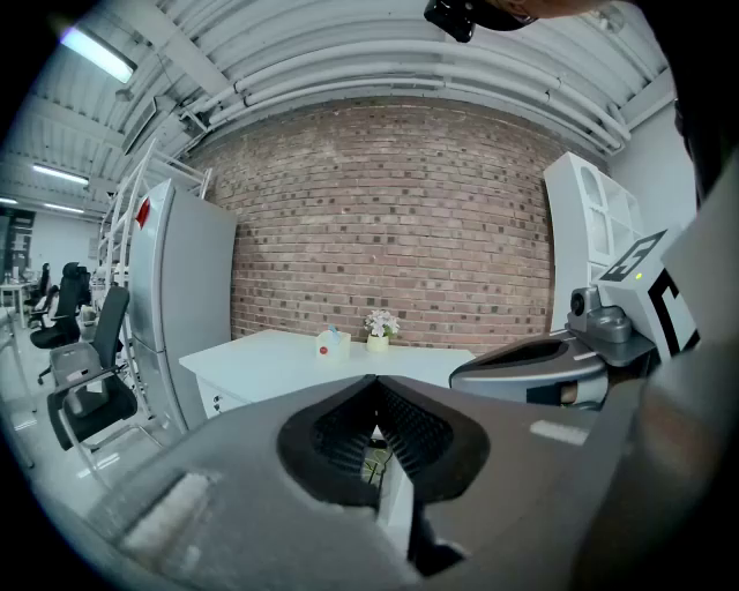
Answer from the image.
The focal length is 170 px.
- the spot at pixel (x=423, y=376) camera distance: 23 inches
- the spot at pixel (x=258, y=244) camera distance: 40 inches
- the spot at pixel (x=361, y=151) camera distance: 36 inches
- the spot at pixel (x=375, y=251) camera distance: 36 inches
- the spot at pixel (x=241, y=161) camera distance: 40 inches
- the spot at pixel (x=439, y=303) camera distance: 35 inches
